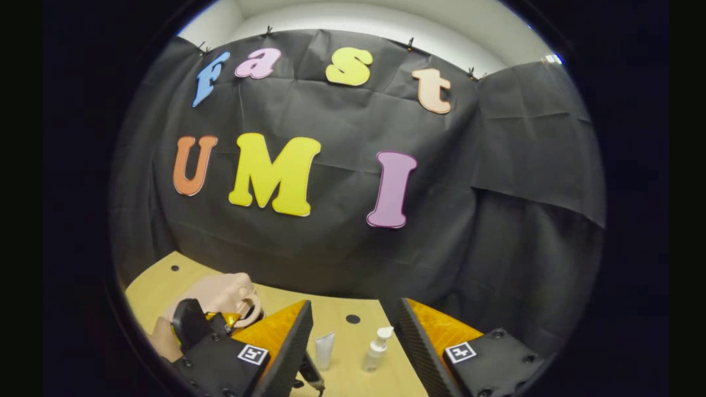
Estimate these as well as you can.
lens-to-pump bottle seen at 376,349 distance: 37.5 cm
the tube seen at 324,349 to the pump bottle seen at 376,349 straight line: 12.2 cm
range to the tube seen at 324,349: 35.4 cm
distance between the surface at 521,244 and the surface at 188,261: 150.4 cm
